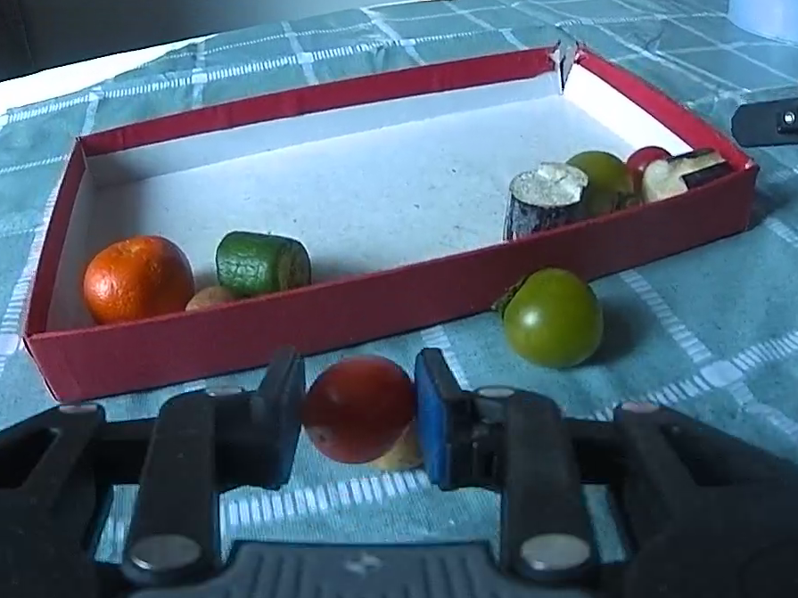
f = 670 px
1. With a depth crop keeping only points closer than some threshold, which of the red tomato at <357, 407> or the green tomato at <555, 318> could be kept while the other is removed?
the red tomato
2. If crop_x is updated from the green tomato at <555, 318>'s center x to the red tomato at <357, 407>'s center x, does the crop move toward the left or right?
left
3. After a horizontal flip of this frame, like a selfie preview, where would the green tomato at <555, 318> appear: left or right?
left
4. Suppose a cable pulls the green tomato at <555, 318> and the red tomato at <357, 407> toward the lens at the same speed. Does the green tomato at <555, 318> arrive first?
no
